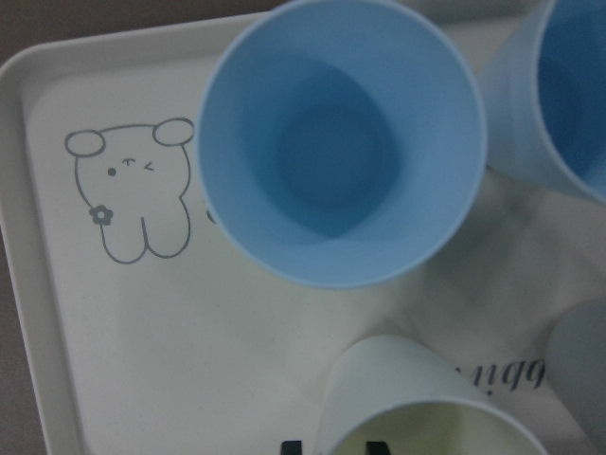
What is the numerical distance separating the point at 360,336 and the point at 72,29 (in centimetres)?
19.1

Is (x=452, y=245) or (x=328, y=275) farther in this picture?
(x=452, y=245)

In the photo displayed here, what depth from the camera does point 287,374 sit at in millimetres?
210

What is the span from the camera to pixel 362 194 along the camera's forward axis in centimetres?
19.7

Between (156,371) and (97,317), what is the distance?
0.125ft

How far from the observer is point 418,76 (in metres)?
0.133

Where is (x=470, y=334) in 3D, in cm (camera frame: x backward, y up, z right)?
(-20.6, -4.9, 7.8)

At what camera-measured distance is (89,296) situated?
20.8 cm

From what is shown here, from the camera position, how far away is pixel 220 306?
20.7 cm

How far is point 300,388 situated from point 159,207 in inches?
4.26

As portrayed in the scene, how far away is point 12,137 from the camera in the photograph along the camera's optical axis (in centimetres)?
19.7

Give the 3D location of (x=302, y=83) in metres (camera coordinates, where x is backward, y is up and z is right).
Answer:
(-0.161, 0.054, 0.000)

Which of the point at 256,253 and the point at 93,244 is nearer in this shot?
the point at 256,253

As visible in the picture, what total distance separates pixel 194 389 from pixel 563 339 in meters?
0.170

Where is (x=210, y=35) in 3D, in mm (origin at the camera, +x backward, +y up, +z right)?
(-187, 82, -39)

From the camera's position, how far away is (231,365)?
21.0 centimetres

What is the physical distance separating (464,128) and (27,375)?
0.741 feet

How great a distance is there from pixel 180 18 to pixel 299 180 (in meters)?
0.089

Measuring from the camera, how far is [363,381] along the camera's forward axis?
158mm

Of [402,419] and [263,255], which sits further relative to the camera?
[402,419]

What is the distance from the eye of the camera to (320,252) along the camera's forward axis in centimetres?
14.8
